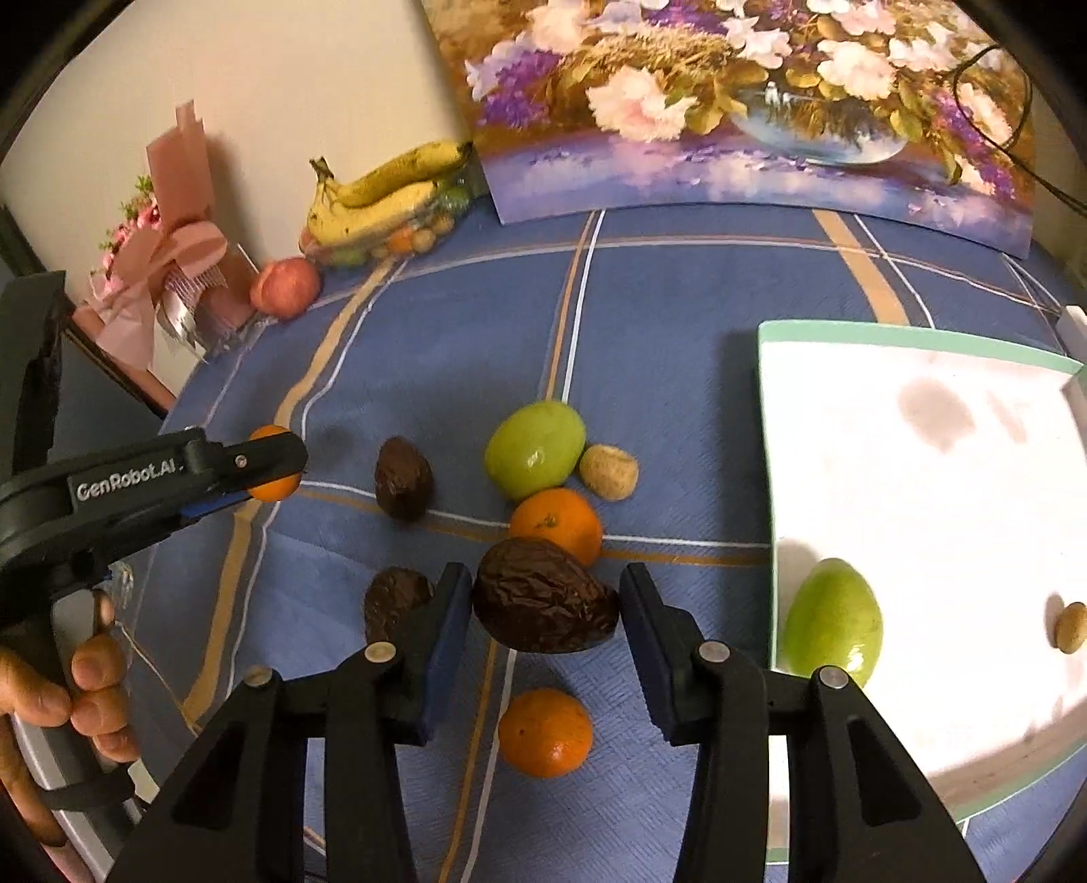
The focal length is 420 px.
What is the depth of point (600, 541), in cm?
16.7
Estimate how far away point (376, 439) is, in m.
0.252
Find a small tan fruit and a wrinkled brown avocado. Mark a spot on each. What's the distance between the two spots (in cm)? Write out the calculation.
Small tan fruit: at (609, 470), depth ≈ 17.7 cm
Wrinkled brown avocado: at (537, 602), depth ≈ 10.1 cm
Difference in the image plane ≈ 4.4 cm
Depth difference = 17.7 − 10.1 = 7.6 cm
Straight-line distance = √(difference in the image plane² + depth difference²) = √(4.4² + 7.6²) = 8.8 cm
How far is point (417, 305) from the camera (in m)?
0.316
